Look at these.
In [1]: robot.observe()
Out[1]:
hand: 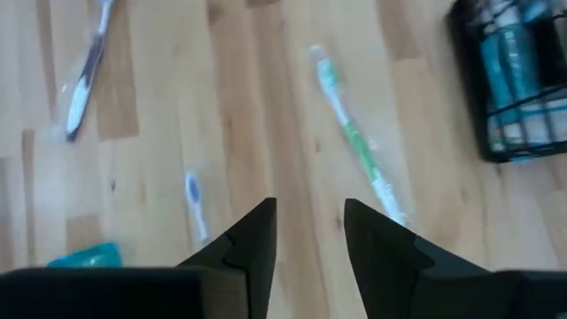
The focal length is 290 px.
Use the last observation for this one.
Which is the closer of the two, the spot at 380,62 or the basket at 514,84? the basket at 514,84
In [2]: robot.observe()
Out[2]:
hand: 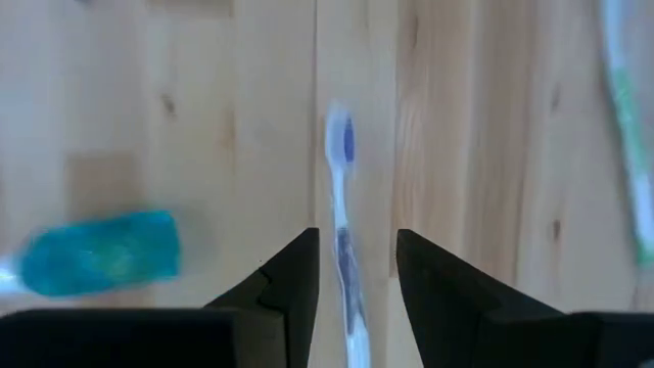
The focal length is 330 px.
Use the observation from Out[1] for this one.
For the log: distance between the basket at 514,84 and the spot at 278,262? roughly 0.256 m
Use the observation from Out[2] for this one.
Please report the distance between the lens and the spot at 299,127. roughly 0.181 m
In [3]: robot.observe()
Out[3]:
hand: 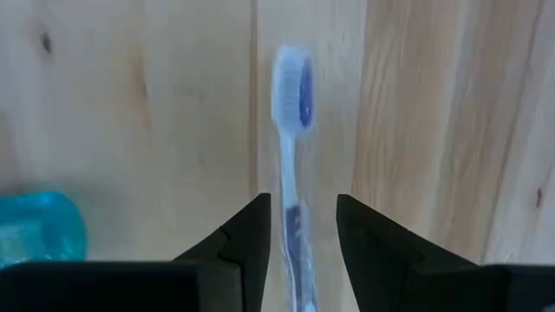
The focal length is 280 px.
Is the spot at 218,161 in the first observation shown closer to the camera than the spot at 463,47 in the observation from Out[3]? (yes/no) no
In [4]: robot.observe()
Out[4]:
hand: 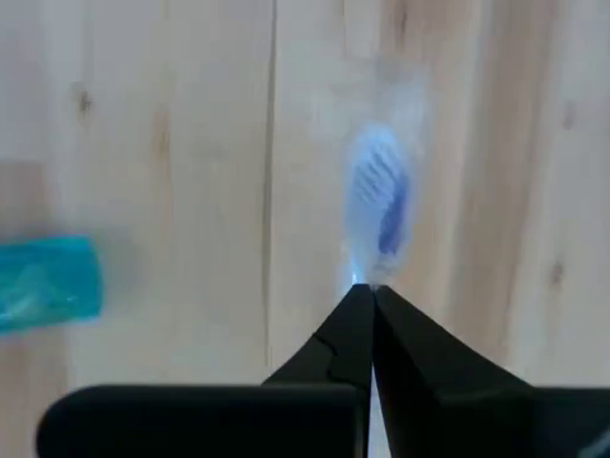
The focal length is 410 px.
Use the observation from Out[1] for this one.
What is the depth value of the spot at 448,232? roughly 0.265 m
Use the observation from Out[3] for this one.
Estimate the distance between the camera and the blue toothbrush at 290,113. roughly 0.119 m
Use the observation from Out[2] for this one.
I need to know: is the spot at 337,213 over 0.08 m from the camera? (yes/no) yes
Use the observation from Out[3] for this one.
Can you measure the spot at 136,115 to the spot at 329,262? roughly 0.112 m
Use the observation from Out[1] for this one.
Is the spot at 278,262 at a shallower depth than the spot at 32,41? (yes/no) yes
